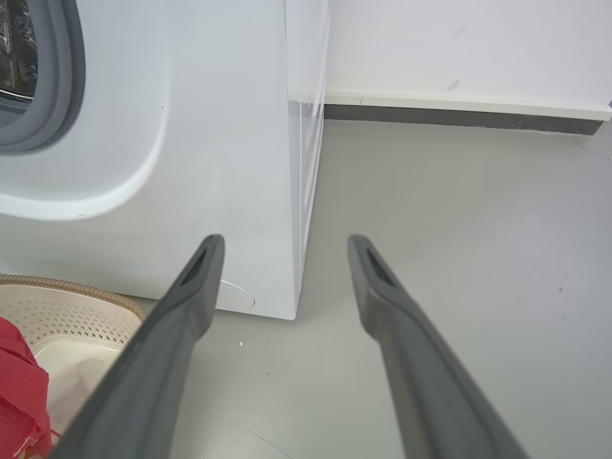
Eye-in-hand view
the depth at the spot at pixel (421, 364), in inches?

Roughly 3 inches from the viewpoint.

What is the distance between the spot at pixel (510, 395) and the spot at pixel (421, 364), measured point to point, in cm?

I'd say 51 centimetres.

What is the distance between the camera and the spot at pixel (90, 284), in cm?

48 centimetres, roughly.

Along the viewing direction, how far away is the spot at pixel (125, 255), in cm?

I'd say 38 centimetres.

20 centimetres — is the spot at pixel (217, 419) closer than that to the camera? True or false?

False.

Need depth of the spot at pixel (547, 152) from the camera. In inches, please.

Looks like 30 inches.

